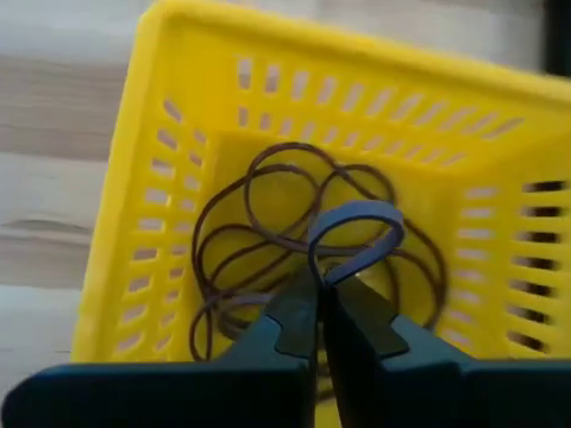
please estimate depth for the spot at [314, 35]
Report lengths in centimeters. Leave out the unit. 8.4
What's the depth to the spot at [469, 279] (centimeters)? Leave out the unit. 13.0
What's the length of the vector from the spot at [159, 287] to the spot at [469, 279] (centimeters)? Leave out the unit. 9.9
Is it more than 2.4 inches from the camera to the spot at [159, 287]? yes
